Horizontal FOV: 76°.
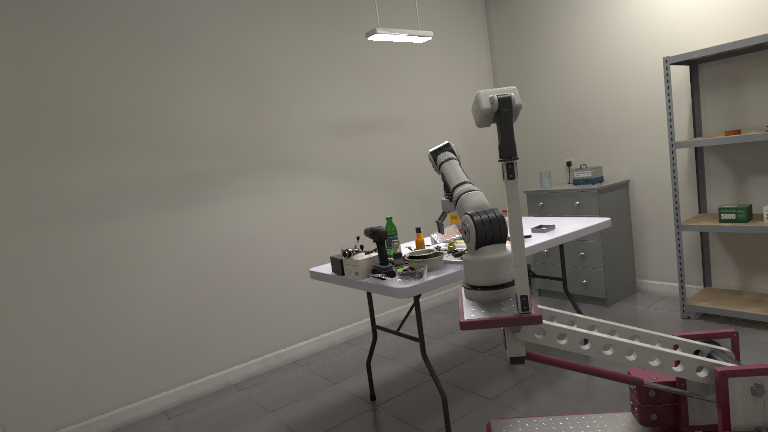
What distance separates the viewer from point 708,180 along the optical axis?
317.4cm

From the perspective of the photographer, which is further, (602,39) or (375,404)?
(602,39)

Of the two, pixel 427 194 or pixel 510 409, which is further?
pixel 427 194

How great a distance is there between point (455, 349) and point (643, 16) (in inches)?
100.51

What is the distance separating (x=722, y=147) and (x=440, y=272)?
2291 millimetres

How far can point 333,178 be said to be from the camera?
134.21 inches

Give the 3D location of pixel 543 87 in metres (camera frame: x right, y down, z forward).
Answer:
(1.301, -1.048, 4.005)

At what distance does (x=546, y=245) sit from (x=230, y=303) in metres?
1.865

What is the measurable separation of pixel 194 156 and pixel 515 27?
2826 millimetres

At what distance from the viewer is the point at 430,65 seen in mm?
3942

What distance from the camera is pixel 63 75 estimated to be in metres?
2.465

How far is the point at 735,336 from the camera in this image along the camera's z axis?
1.495m

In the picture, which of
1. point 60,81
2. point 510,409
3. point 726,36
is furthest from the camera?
point 726,36

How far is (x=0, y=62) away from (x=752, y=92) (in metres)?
4.038

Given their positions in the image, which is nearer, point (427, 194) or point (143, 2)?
point (143, 2)

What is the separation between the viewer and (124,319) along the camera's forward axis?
263.6cm

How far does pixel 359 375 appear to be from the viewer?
2.868 meters

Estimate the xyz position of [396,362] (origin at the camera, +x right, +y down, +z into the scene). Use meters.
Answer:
(0.076, 0.891, 2.986)

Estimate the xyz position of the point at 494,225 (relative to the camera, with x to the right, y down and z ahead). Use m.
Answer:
(0.313, 0.027, 1.391)

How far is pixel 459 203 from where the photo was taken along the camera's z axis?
58.71 inches

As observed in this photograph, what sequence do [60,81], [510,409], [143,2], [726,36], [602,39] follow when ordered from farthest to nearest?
[602,39], [726,36], [143,2], [60,81], [510,409]

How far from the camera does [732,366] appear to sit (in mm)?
1285

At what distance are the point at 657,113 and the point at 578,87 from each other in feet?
2.065
